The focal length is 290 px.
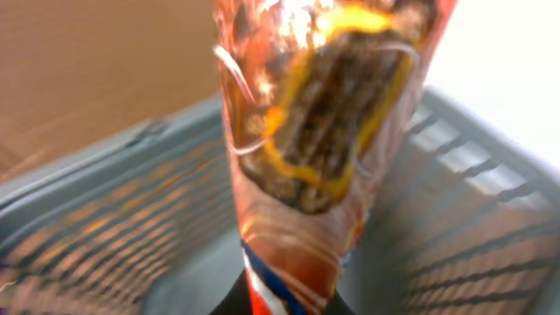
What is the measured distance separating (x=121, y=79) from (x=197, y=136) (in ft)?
0.499

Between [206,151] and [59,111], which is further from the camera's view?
[59,111]

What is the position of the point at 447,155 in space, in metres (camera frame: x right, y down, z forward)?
(0.180, -0.003, 0.309)

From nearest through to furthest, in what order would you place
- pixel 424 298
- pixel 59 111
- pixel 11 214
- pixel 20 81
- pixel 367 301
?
pixel 11 214, pixel 20 81, pixel 59 111, pixel 424 298, pixel 367 301

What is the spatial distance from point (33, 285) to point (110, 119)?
0.627 ft

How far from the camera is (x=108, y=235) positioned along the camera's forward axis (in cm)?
26.8

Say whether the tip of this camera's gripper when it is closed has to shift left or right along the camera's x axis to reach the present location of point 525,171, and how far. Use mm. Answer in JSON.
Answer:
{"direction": "right", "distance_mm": 223}

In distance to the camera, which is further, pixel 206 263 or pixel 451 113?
pixel 206 263

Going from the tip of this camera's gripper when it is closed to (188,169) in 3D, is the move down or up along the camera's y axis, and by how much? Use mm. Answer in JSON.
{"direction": "up", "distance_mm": 23}

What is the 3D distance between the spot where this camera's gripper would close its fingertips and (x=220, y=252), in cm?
35.2

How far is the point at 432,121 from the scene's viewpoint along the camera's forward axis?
0.305 meters

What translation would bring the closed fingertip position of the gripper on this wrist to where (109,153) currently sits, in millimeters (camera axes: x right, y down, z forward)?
(-132, -37, 123)

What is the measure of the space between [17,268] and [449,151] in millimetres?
412

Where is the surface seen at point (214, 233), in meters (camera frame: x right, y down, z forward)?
(-0.096, 0.106, 0.402)

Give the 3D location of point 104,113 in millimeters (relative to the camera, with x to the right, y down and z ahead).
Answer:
(-216, -54, 342)

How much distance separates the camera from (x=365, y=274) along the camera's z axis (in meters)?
0.410

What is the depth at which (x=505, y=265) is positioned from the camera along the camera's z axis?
0.862ft

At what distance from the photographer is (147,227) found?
0.297m

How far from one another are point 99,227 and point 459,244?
1.253 ft

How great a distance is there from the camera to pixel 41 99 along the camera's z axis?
0.953 feet

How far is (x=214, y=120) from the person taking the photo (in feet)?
0.845

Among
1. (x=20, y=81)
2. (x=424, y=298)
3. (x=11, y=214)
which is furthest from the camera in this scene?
(x=424, y=298)

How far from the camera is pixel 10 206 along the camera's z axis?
0.195 metres

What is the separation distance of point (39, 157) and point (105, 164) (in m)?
0.180

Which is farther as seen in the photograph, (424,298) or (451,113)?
(424,298)

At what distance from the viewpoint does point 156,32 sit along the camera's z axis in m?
0.326

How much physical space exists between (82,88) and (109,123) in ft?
0.178
